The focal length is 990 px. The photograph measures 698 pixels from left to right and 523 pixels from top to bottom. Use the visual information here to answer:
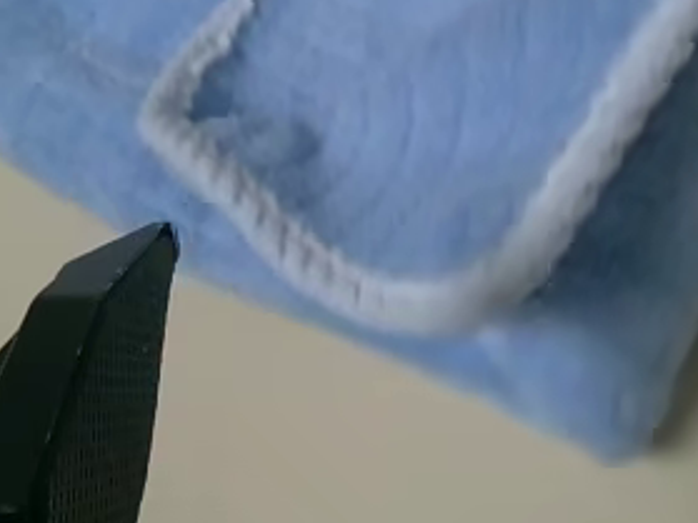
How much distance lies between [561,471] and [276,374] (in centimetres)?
8.0

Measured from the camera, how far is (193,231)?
26.0cm

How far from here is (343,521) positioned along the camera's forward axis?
256 millimetres

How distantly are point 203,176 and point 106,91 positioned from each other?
0.05 metres

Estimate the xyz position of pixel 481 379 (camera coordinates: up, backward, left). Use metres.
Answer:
(-0.027, -0.227, -0.030)

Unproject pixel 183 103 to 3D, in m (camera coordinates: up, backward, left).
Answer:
(0.041, -0.253, 0.042)

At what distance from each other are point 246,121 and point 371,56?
37mm

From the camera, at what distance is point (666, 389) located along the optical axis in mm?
206

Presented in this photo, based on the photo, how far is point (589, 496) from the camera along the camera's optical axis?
228 mm

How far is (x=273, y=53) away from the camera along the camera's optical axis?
25.1 centimetres

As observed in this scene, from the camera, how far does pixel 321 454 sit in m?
0.26

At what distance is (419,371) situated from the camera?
24.6cm

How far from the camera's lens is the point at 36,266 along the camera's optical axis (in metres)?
0.31

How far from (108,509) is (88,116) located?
0.630 feet

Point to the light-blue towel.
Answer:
(414, 78)
